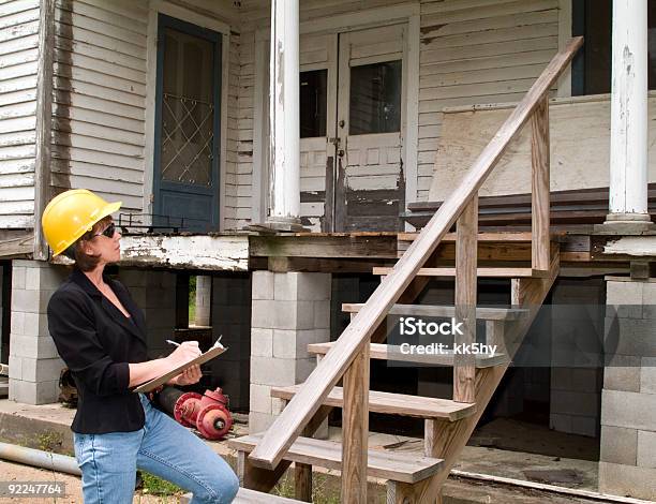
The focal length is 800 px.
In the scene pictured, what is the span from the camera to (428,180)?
8.14 meters

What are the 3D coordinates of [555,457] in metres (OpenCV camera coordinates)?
(1.79, 1.61, 6.29)

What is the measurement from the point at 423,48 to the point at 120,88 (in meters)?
3.17

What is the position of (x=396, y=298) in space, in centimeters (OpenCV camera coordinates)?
(28, 19, 327)

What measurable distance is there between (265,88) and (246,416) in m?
3.78

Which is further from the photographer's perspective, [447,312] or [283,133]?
[283,133]

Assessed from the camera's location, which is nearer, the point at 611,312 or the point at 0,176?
the point at 611,312

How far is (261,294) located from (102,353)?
3834 mm

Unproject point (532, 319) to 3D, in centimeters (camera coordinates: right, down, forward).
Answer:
(116, 38, 453)

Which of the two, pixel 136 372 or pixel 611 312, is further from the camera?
pixel 611 312

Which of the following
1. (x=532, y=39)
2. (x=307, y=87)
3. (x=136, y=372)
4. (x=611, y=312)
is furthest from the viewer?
(x=307, y=87)

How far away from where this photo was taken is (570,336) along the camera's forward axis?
8.12m

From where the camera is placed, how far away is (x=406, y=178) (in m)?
8.27

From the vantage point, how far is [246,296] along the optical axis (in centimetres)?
1034

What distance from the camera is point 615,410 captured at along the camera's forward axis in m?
5.04

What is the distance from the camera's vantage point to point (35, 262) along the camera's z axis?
8.23 meters

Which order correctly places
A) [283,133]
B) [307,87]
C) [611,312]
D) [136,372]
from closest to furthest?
[136,372] < [611,312] < [283,133] < [307,87]

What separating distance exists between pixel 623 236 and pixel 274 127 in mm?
2775

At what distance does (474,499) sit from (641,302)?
63.5 inches

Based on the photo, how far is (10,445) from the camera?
6.88 m

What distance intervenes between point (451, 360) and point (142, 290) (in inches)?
226

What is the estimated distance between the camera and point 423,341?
5.77 metres

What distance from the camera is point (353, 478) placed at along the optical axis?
3.14m
